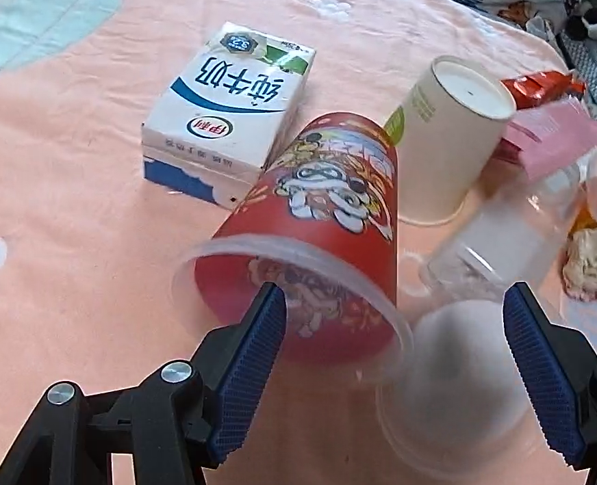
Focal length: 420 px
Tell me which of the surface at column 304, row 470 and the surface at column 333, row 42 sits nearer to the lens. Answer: surface at column 304, row 470
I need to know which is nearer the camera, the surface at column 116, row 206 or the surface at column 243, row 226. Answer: surface at column 243, row 226
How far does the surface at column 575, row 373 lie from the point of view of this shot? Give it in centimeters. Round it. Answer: 7
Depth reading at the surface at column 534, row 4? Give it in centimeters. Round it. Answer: 92
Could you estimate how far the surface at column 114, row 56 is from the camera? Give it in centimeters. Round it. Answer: 26
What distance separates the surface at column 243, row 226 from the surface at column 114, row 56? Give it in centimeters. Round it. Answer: 20
